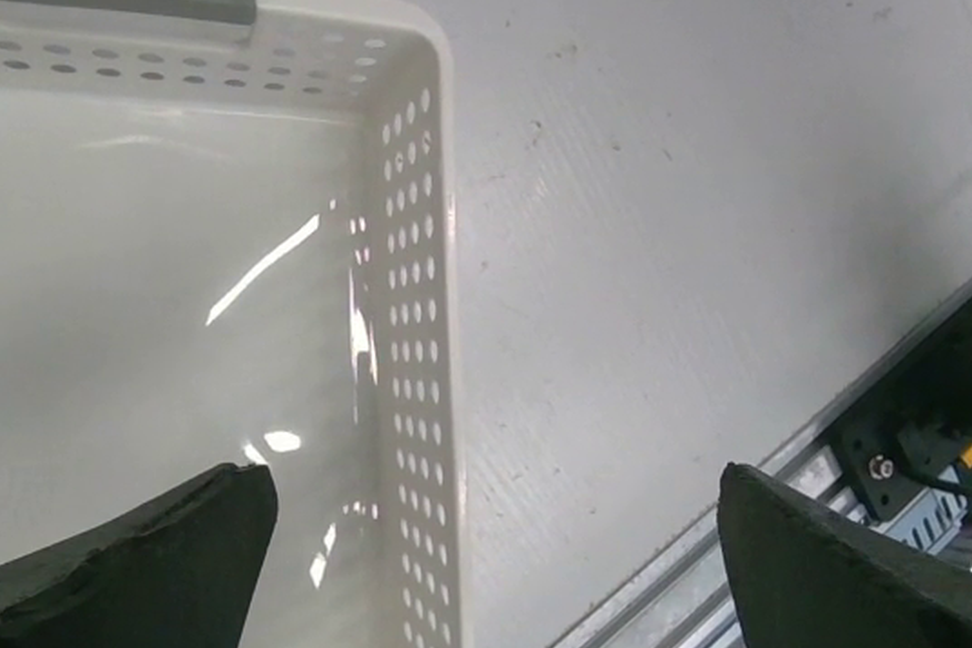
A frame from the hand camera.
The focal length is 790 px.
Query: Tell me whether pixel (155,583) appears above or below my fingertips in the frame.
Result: Below
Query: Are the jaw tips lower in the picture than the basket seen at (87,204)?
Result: Yes
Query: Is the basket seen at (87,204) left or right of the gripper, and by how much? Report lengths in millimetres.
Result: Left: 158 mm
